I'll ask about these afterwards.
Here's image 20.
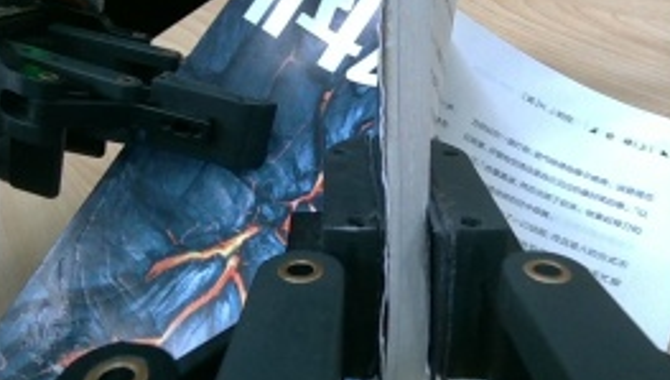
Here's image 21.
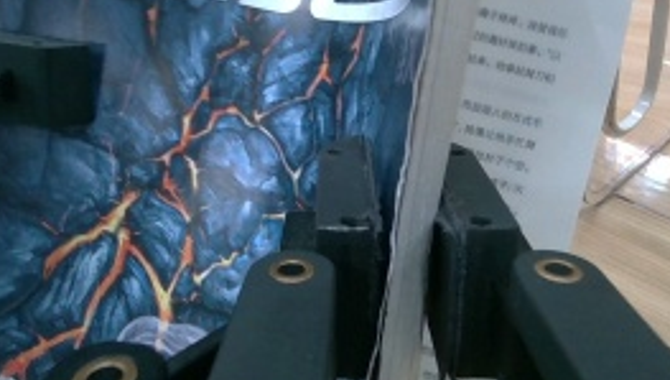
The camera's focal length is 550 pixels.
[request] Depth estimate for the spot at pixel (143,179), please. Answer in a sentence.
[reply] In this image, the depth of the spot at pixel (143,179) is roughly 15.8 centimetres.
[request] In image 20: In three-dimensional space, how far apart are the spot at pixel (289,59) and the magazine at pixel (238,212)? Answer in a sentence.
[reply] Going straight from the spot at pixel (289,59) to the magazine at pixel (238,212) covers 5.7 centimetres.
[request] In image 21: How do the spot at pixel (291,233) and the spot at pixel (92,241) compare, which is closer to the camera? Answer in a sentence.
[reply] Between the spot at pixel (291,233) and the spot at pixel (92,241), the one that comes first in depth is the spot at pixel (291,233).
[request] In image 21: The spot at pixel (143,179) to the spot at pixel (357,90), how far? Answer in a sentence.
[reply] As the crow flies, the spot at pixel (143,179) to the spot at pixel (357,90) is 7.0 centimetres.
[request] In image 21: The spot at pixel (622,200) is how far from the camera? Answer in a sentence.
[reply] In camera coordinates, the spot at pixel (622,200) has a depth of 26.3 centimetres.
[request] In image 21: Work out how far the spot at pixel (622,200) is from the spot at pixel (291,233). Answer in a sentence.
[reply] The actual distance between the spot at pixel (622,200) and the spot at pixel (291,233) is close to 22.8 centimetres.
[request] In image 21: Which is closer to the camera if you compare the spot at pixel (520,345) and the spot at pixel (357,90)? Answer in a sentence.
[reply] Between the spot at pixel (357,90) and the spot at pixel (520,345), the nearer to the camera turns out to be the spot at pixel (520,345).
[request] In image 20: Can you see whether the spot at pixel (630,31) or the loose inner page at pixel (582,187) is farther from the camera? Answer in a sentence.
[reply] Of the spot at pixel (630,31) and the loose inner page at pixel (582,187), the one farther from the camera is the spot at pixel (630,31).
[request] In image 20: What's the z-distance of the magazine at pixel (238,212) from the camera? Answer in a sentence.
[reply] By my estimate, the magazine at pixel (238,212) is 18.3 centimetres from the camera.
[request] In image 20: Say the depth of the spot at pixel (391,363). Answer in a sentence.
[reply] The distance between the camera and the spot at pixel (391,363) comes out to 8.7 centimetres.
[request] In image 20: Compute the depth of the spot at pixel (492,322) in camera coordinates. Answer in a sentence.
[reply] The estimated depth of the spot at pixel (492,322) from the camera is 8.0 centimetres.
